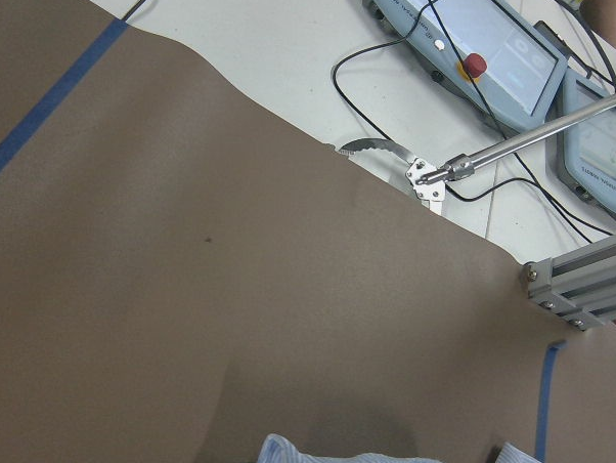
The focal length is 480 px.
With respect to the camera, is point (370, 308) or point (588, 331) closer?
point (370, 308)

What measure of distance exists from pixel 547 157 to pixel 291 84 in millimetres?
389

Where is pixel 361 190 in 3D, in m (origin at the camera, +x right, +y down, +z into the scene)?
(0.041, -0.031, 0.361)

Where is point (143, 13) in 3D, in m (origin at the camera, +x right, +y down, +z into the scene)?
(-0.161, -0.213, 0.468)

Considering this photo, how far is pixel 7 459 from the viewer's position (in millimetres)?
211

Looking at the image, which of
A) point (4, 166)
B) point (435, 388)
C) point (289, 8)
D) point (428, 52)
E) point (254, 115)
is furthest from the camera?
point (428, 52)

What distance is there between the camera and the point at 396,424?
0.980ft

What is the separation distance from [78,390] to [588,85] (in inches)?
31.22

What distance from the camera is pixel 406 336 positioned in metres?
0.327

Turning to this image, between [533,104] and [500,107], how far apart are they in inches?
2.67

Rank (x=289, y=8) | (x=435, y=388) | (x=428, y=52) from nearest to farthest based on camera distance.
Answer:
1. (x=435, y=388)
2. (x=289, y=8)
3. (x=428, y=52)

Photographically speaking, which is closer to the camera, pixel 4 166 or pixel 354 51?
pixel 4 166

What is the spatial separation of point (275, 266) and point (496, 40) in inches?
21.38

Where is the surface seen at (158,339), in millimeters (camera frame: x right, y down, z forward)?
(-81, 59, 258)

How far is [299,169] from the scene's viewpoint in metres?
0.343

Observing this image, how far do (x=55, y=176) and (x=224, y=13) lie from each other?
32.3cm

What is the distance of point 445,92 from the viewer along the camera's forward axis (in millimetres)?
626

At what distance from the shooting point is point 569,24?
2.827 feet

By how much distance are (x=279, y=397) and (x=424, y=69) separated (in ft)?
1.626

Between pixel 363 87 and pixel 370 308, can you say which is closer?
pixel 370 308

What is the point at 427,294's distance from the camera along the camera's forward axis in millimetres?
349

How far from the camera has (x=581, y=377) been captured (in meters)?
0.384

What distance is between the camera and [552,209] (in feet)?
2.052
